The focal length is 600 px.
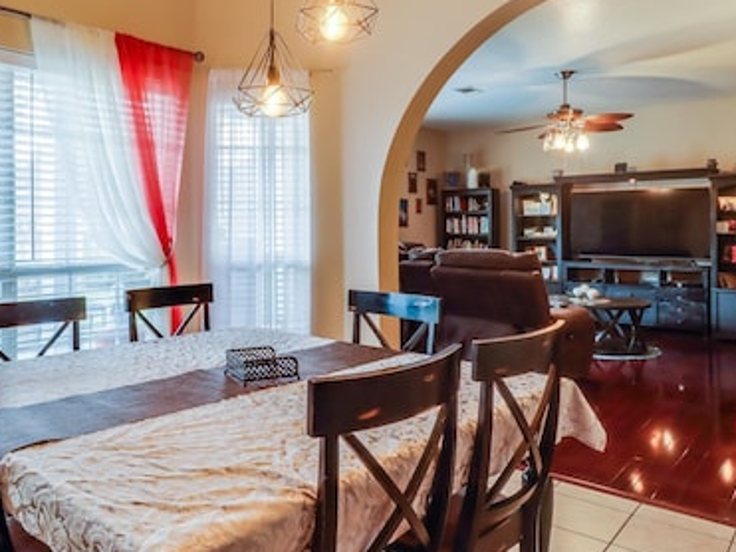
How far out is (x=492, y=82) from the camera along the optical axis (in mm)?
6299

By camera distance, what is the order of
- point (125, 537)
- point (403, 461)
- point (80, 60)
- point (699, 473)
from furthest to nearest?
point (699, 473)
point (80, 60)
point (403, 461)
point (125, 537)

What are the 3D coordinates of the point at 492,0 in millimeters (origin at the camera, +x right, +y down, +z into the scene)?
(595, -1353, 3016)

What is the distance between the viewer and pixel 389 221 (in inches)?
139

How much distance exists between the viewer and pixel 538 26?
15.2 ft

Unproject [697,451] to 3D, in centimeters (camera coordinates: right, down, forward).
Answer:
(176, 95, 371)

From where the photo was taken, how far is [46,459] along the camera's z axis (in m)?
1.22

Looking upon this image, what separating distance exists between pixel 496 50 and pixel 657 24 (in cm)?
113

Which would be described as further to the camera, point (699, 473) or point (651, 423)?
point (651, 423)

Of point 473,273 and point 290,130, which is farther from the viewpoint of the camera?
point 473,273

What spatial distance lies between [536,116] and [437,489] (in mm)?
7453

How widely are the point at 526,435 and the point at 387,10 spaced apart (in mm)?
2555

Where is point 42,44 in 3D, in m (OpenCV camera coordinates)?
(-1.55, -1.11, 2.62)

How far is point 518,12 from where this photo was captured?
3095 mm

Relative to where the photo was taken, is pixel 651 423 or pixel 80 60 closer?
pixel 80 60

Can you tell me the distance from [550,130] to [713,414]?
2762 millimetres

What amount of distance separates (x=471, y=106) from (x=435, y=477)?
258 inches

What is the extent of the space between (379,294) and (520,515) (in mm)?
1079

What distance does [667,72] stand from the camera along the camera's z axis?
20.6ft

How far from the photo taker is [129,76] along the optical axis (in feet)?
9.75

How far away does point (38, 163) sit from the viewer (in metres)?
2.71

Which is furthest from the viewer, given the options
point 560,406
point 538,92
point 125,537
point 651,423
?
point 538,92

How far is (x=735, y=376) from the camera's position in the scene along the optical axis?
18.3 feet
